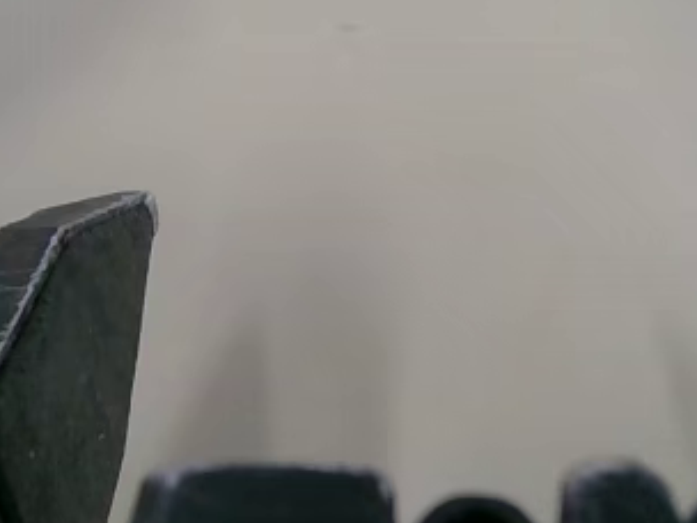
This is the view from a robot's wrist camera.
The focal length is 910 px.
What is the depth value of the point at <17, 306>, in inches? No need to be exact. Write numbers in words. three inches
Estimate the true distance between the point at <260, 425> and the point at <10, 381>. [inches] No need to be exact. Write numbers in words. three inches
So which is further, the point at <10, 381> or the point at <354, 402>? the point at <354, 402>
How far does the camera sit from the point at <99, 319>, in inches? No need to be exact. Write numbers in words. three inches
